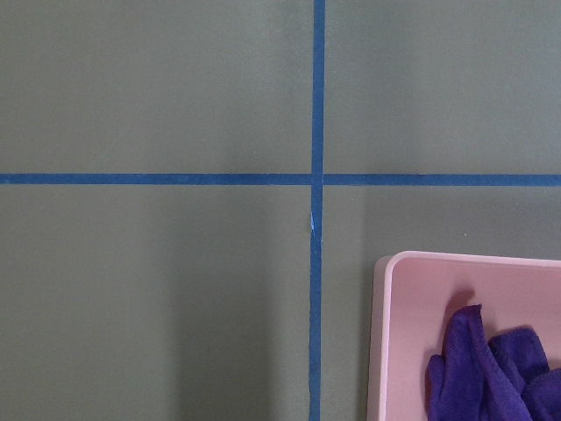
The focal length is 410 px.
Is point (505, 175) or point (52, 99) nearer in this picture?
point (505, 175)

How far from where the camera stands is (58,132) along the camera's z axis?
38.0 cm

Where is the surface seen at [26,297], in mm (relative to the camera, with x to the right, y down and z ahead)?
(-236, 82, 375)

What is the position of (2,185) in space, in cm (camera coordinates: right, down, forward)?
(-26.4, -2.2, 38.2)

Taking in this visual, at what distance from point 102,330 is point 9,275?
0.103 meters

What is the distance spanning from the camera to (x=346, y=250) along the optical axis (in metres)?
0.356

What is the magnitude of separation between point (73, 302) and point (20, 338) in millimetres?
61

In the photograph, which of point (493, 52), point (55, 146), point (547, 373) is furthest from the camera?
point (55, 146)

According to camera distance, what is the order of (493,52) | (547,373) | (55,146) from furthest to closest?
(55,146) → (493,52) → (547,373)

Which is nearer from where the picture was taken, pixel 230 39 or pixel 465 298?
pixel 465 298

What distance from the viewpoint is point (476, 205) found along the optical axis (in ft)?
1.145

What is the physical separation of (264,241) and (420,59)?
212 mm

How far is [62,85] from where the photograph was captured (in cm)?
38.2

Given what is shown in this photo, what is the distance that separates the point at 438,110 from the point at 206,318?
0.905ft

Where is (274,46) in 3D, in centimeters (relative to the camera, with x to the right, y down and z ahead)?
(-0.6, -14.7, 36.8)

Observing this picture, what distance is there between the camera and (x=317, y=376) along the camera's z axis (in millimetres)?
353

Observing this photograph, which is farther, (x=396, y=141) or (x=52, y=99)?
(x=52, y=99)

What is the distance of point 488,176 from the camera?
349 millimetres

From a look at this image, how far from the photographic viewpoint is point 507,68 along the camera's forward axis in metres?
0.352

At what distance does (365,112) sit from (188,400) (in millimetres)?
300

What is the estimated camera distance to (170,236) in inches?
14.48

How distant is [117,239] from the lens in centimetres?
37.1

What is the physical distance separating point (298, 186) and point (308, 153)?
0.031 meters
